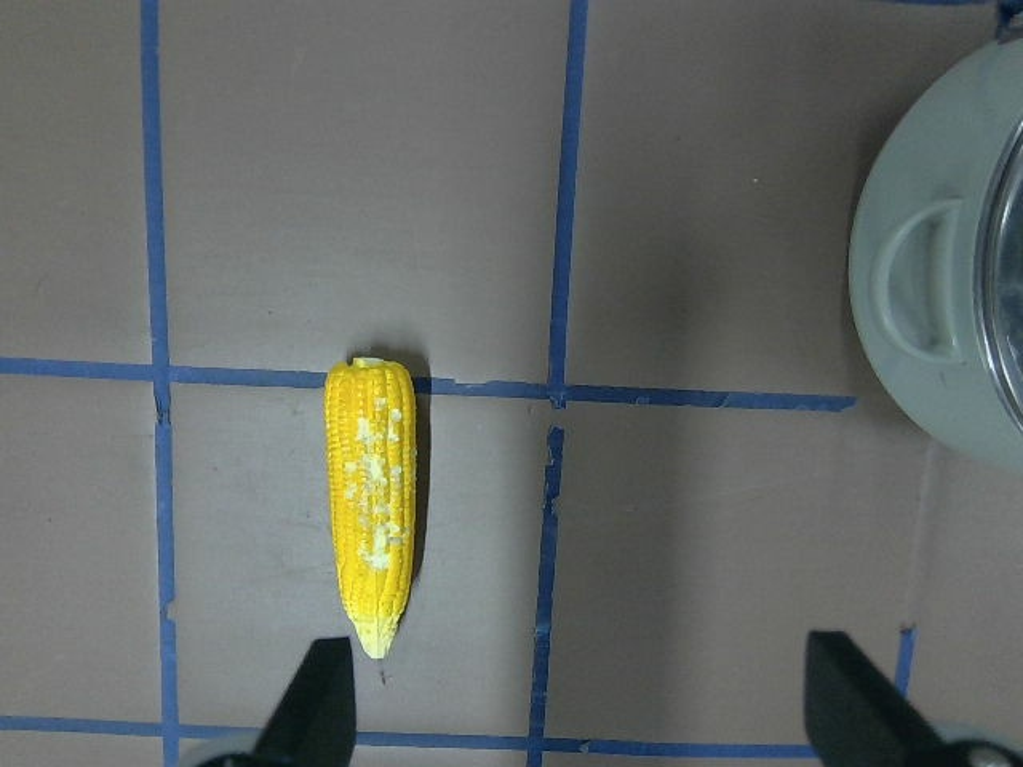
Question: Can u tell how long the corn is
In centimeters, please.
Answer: 17.9 centimetres

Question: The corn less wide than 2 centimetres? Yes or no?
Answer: no

